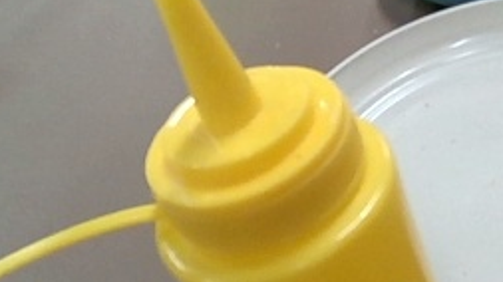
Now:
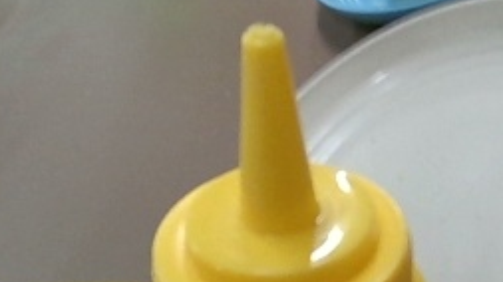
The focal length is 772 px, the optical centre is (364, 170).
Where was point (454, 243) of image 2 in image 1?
[501, 204]
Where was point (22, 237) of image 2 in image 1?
[46, 144]
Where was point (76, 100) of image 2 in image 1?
[116, 29]
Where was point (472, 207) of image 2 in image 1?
out of view
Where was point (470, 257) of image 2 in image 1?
out of view
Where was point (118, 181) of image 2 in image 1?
[154, 107]
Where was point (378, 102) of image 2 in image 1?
[437, 71]
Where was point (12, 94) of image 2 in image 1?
[48, 15]
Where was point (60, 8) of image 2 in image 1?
out of view
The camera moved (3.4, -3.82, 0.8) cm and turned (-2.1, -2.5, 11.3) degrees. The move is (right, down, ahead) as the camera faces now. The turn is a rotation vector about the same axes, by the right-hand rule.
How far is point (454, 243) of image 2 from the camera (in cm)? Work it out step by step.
Same point in image 1: (501, 204)
Lens distortion: small
Corrected for the turn = (501, 204) rotated by (2.1, 2.5, -11.3) degrees = (537, 145)
Disparity in y = 145 − 243 = -98 px
Pixels from centre = 145 − 170 = -25 px
Depth = (focal length × move down − pixels from centre × move ahead) / disparity = (772 × (-3.82) − (-25) × 0.8) / (-98) = (-2949.04 − (-20)) / (-98) = -2929.04 / (-98) = 29.9 cm
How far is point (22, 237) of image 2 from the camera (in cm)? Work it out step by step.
Same point in image 1: (46, 144)
Lens distortion: small
Corrected for the turn = (46, 144) rotated by (2.1, 2.5, -11.3) degrees = (83, 175)
Disparity in y = 175 − 237 = -62 px
Pixels from centre = 175 − 170 = 5 px
Depth = (focal length × move down − pixels from centre × move ahead) / disparity = (772 × (-3.82) − 5 × 0.8) / (-62) = (-2949.04 − 4) / (-62) = -2953.04 / (-62) = 47.6 cm
